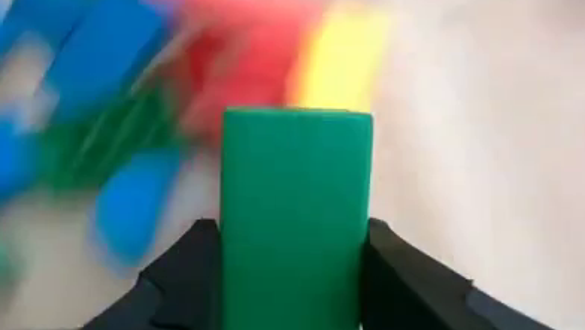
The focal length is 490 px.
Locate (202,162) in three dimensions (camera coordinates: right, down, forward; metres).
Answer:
(-0.040, -0.001, 0.210)

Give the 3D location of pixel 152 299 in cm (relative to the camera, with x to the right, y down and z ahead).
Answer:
(-2.0, 1.9, 6.7)

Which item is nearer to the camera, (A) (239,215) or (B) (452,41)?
(A) (239,215)

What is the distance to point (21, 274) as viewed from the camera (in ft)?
0.603

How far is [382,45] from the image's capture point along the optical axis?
24.6 cm

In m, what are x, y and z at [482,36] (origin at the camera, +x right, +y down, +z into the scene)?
(0.099, -0.067, 0.261)

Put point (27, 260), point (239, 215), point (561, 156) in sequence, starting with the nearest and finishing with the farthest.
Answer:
1. point (239, 215)
2. point (27, 260)
3. point (561, 156)

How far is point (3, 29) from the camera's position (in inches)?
7.68

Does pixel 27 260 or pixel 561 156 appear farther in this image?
pixel 561 156

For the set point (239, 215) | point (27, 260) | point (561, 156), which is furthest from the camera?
point (561, 156)

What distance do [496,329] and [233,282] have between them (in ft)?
0.127

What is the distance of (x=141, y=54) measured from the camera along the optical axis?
8.15 inches

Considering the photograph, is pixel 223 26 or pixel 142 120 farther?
pixel 223 26

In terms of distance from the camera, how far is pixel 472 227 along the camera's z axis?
22.9 centimetres

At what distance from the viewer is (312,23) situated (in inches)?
9.36

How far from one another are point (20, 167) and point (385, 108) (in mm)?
163

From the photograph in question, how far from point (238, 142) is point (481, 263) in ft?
0.562

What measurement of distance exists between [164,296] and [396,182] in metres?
0.173

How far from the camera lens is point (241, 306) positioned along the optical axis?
92mm

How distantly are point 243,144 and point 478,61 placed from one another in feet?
0.657

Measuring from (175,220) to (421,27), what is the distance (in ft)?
0.519

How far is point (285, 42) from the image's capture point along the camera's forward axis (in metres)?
0.224

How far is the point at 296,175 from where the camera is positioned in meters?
0.092
